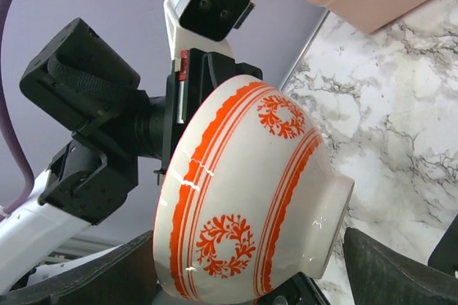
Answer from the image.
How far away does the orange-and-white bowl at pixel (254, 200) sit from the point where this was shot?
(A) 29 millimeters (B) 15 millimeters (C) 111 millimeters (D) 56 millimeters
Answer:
C
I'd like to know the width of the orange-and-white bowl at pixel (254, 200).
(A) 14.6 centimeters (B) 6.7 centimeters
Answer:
B
